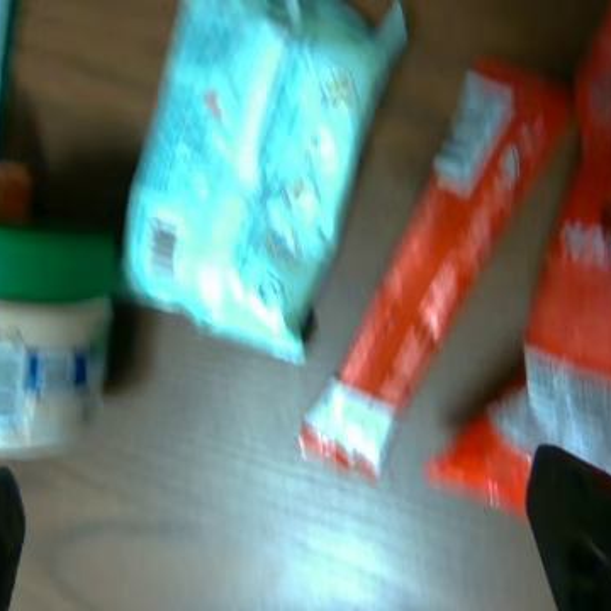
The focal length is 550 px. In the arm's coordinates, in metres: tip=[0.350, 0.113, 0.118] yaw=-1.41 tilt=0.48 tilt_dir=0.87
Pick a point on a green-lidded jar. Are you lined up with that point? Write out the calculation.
Green-lidded jar: at (26, 279)
Where the gripper would land: (364, 377)
Offset right in the picture ≈ -0.111 m
Offset up in the picture ≈ 0.036 m
Picture right, in the arm's axes = (cos(yaw), sin(yaw)) = (cos(-1.41), sin(-1.41)) = (0.160, -0.987)
Picture up, in the arm's axes = (-sin(yaw), cos(yaw)) = (0.987, 0.160)
Move = offset right * picture right + offset up * picture up = -0.111 * (0.160, -0.987) + 0.036 * (0.987, 0.160) = (0.018, 0.115) m
Target = tip + move = (0.350, 0.113) + (0.018, 0.115) = (0.368, 0.228) m
Distance to move = sqrt(0.018^2 + 0.115^2) = 0.116 m
Lined up (within 0.02 m)? 0.116 >= 0.02, so no
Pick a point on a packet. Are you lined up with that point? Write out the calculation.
Packet: at (279, 65)
Where the gripper would land: (364, 377)
Offset right in the picture ≈ -0.028 m
Offset up in the picture ≈ 0.109 m
Picture right, in the arm's axes = (cos(yaw), sin(yaw)) = (cos(-1.41), sin(-1.41)) = (0.160, -0.987)
Picture up, in the arm's axes = (-sin(yaw), cos(yaw)) = (0.987, 0.160)
Move = offset right * picture right + offset up * picture up = -0.028 * (0.160, -0.987) + 0.109 * (0.987, 0.160) = (0.103, 0.045) m
Target = tip + move = (0.350, 0.113) + (0.103, 0.045) = (0.453, 0.158) m
Distance to move = sqrt(0.103^2 + 0.045^2) = 0.112 m
Lined up (within 0.02 m)? 0.112 >= 0.02, so no
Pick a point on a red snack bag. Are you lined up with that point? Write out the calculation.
Red snack bag: at (510, 128)
Where the gripper would land: (364, 377)
Offset right in the picture ≈ 0.046 m
Offset up in the picture ≈ 0.087 m
Picture right, in the arm's axes = (cos(yaw), sin(yaw)) = (cos(-1.41), sin(-1.41)) = (0.160, -0.987)
Picture up, in the arm's axes = (-sin(yaw), cos(yaw)) = (0.987, 0.160)
Move = offset right * picture right + offset up * picture up = 0.046 * (0.160, -0.987) + 0.087 * (0.987, 0.160) = (0.093, -0.031) m
Target = tip + move = (0.350, 0.113) + (0.093, -0.031) = (0.443, 0.082) m
Distance to move = sqrt(0.093^2 + (-0.031)^2) = 0.098 m
Lined up (within 0.02 m)? 0.098 >= 0.02, so no
